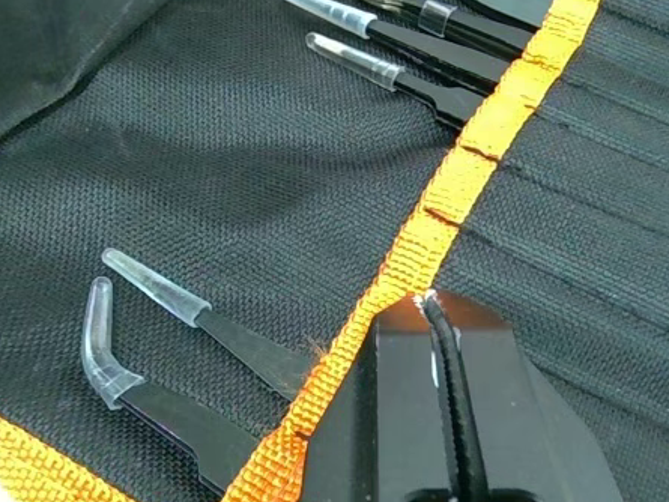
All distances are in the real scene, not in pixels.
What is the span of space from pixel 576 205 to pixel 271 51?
78mm

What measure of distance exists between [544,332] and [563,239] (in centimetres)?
1.9

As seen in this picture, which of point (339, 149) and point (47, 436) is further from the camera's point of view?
point (339, 149)

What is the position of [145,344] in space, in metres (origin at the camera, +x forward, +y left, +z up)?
(0.104, 0.033, -0.016)

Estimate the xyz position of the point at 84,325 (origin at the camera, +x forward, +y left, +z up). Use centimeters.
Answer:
(10.6, 4.4, -1.3)

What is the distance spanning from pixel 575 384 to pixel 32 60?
12.8 centimetres

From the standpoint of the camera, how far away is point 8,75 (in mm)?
131

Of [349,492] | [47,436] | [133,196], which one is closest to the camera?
[349,492]

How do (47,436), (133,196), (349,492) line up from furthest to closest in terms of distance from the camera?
(133,196), (47,436), (349,492)

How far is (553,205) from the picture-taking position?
112 mm

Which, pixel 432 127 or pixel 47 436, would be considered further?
pixel 432 127

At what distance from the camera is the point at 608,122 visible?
0.412ft

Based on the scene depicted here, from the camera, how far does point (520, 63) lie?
0.133 meters

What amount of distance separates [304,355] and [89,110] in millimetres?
79

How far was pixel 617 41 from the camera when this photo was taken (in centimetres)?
13.6

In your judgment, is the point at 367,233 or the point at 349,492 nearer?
the point at 349,492

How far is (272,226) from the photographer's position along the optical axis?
11.8 cm

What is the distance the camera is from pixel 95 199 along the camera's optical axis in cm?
12.3

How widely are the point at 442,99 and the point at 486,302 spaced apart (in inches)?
1.97

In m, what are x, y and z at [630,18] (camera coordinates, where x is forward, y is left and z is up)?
(0.138, -0.070, 0.055)

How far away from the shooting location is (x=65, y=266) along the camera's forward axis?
11.4 cm

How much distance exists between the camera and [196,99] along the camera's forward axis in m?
0.136
